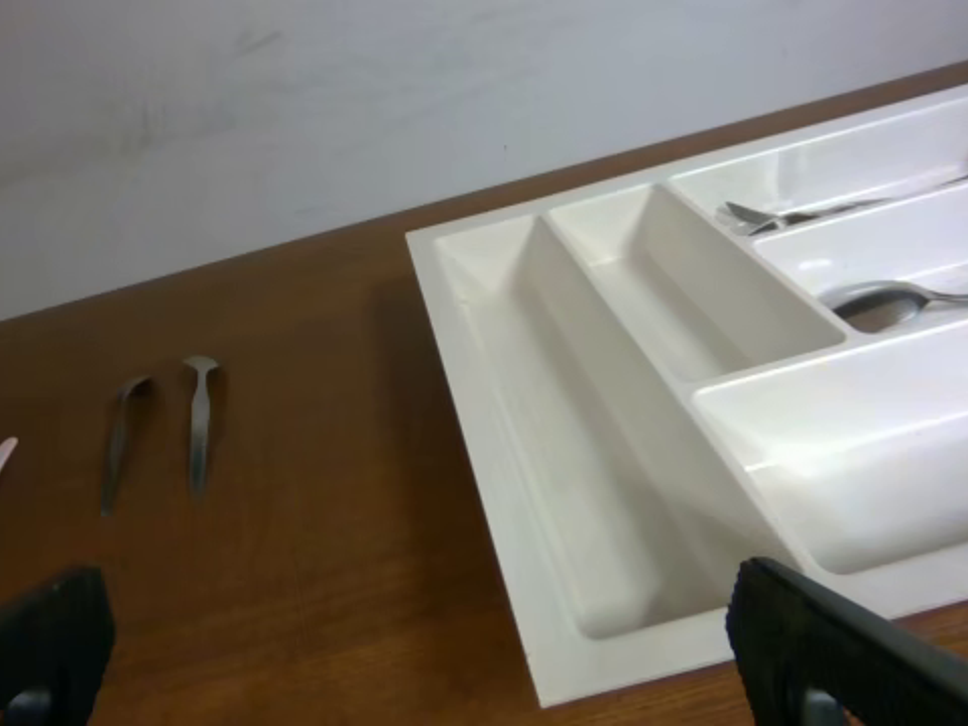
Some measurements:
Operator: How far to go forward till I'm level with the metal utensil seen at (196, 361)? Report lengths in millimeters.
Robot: About 352 mm.
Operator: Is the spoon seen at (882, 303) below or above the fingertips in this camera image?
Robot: Above.
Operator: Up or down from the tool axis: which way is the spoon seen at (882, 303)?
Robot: Down.
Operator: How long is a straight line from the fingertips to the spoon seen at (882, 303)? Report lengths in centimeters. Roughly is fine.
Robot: About 36 cm.
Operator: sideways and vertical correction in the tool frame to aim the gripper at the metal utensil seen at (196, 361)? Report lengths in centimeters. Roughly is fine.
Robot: 16 cm left / 13 cm down.
